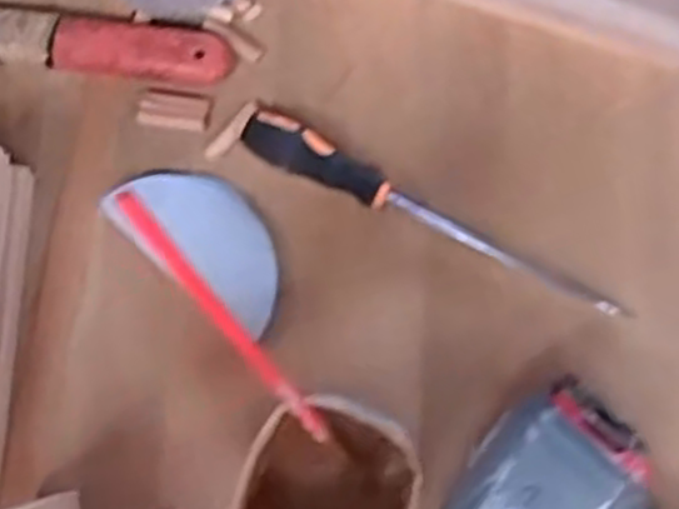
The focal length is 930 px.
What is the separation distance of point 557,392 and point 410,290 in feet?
0.31

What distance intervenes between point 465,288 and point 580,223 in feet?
0.24

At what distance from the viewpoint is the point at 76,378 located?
0.54m

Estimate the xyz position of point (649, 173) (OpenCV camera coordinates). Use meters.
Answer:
(0.171, -0.046, 0.513)

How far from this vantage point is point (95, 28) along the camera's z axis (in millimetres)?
528

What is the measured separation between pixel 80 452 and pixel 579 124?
32.9 centimetres

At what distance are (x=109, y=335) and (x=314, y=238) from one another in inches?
5.05

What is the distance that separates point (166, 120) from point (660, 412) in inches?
12.35

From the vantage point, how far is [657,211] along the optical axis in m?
0.51

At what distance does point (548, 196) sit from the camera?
0.52 m

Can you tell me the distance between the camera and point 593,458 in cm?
44.2

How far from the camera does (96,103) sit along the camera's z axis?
1.794 ft

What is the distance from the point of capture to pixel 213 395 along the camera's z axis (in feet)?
1.76

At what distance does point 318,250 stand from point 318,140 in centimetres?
6.1

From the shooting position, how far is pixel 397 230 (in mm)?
522

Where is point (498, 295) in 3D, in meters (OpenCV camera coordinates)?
(0.086, 0.021, 0.514)

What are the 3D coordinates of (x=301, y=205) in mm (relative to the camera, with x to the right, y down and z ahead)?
(-21, -29, 534)

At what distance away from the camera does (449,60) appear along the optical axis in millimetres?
541
